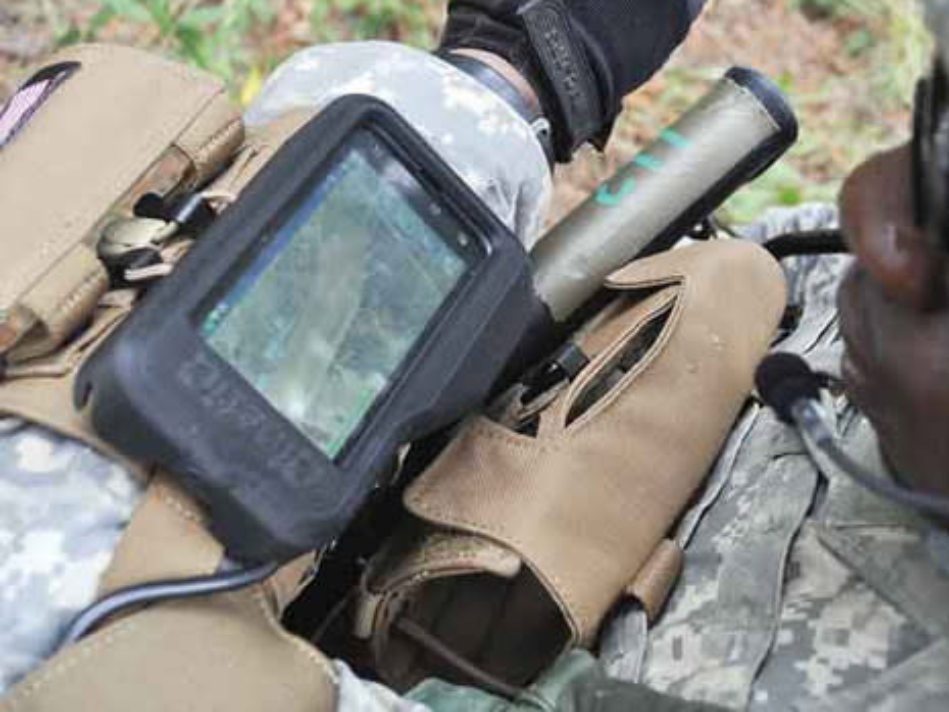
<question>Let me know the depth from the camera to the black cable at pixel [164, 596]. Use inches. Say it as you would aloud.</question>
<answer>twenty-six inches</answer>
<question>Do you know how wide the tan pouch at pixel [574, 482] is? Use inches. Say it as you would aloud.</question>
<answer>three inches</answer>
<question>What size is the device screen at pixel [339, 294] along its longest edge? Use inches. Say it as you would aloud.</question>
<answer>three inches</answer>
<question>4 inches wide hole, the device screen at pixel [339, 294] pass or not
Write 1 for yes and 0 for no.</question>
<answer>1</answer>
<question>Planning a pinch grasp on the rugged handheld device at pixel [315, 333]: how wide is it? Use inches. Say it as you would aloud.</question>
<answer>four inches</answer>
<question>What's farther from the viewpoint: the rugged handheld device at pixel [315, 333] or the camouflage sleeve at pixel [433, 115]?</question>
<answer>the camouflage sleeve</answer>
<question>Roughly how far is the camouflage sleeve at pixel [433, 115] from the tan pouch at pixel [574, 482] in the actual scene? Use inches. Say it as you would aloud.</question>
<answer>six inches</answer>
